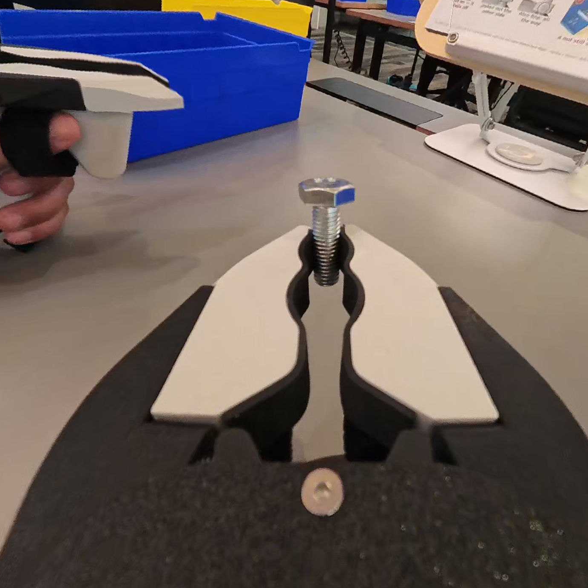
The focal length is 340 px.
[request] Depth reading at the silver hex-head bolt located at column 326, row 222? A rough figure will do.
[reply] Around 11 cm.
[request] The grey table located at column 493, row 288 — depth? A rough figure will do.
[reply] Around 26 cm.
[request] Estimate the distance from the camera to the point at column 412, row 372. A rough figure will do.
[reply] Around 7 cm.
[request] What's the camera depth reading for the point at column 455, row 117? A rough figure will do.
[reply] Around 55 cm.
